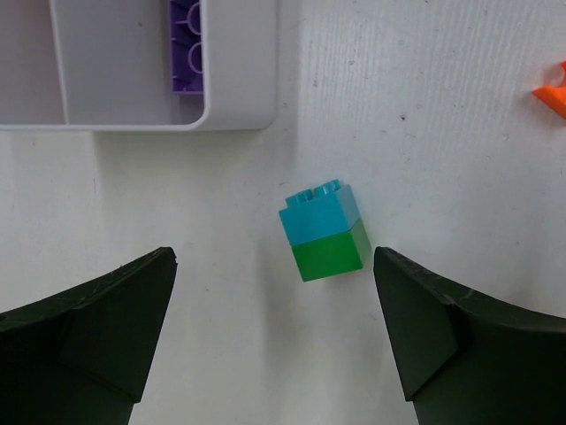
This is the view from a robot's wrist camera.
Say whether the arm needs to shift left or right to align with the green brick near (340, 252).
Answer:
Right
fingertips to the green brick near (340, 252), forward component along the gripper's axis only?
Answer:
Around 0.8 cm
